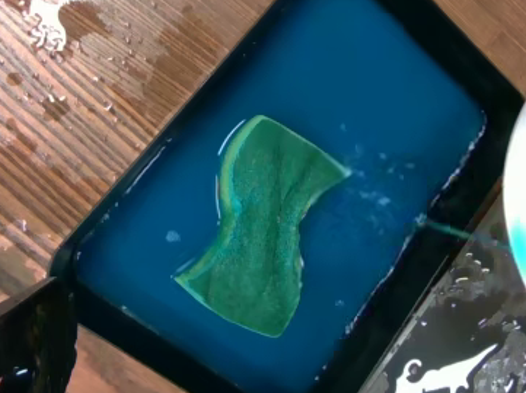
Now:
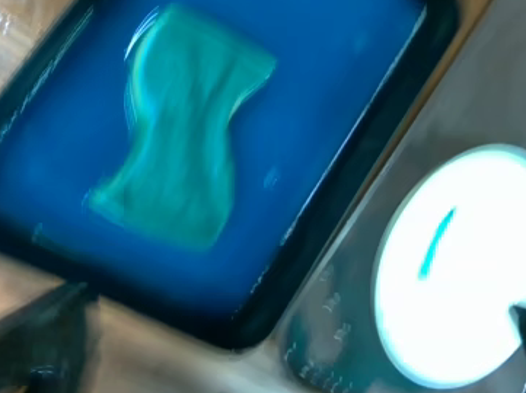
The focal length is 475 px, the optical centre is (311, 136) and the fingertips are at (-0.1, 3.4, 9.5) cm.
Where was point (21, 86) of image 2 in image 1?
[130, 176]
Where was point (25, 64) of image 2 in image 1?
[138, 158]
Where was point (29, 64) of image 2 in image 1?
[141, 158]
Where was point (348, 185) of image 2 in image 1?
[412, 285]
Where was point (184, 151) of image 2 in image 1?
[261, 243]
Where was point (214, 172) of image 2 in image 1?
[287, 265]
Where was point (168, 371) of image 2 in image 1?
out of view
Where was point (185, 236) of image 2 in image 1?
[257, 324]
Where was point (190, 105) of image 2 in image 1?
[270, 201]
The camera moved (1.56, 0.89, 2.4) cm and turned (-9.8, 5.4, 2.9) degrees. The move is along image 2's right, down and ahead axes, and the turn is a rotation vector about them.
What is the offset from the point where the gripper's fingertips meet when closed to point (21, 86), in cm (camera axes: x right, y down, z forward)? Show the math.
Same point in image 1: (130, 176)
Lens distortion: small
Corrected for the turn = (130, 176) rotated by (9.8, -5.4, -2.9) degrees = (77, 105)
Parallax in x = 77 - 21 = 56 px
Pixels from centre = 77 - 311 = -234 px
Depth = (focal length · move right - pixels from centre · move ahead) / parallax = (475 · 1.56 - (-234) · 2.4) / 56 = (741 - (-561.6)) / 56 = 1302.6 / 56 = 23.3 cm
Right of the camera = (x - centre x) · depth / focal length = (21 - 311) · 23.3 / 475 = -14.2 cm
Down from the camera = (y - centre y) · depth / focal length = (86 - 136) · 23.3 / 475 = -2.5 cm
From the fingertips = (right, down, depth) - fingertips = (-14.2, -2.5, 23.3) - (-0.1, 3.4, 9.5) = (-14.1, -5.9, 13.8) cm
If I closed now, would that point be between the fingertips? no
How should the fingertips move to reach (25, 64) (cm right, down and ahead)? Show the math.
Same point in image 1: (138, 158)
Lens distortion: small
Corrected for the turn = (138, 158) rotated by (9.8, -5.4, -2.9) degrees = (83, 86)
Parallax in x = 83 - 25 = 58 px
Pixels from centre = 83 - 311 = -228 px
Depth = (focal length · move right - pixels from centre · move ahead) / parallax = (475 · 1.56 - (-228) · 2.4) / 58 = (741 - (-547.2)) / 58 = 1288.2 / 58 = 22.2 cm
Right of the camera = (x - centre x) · depth / focal length = (25 - 311) · 22.2 / 475 = -13.4 cm
Down from the camera = (y - centre y) · depth / focal length = (64 - 136) · 22.2 / 475 = -3.4 cm
From the fingertips = (right, down, depth) - fingertips = (-13.4, -3.4, 22.2) - (-0.1, 3.4, 9.5) = (-13.3, -6.8, 12.7) cm
If I closed now, would that point be between the fingertips? no
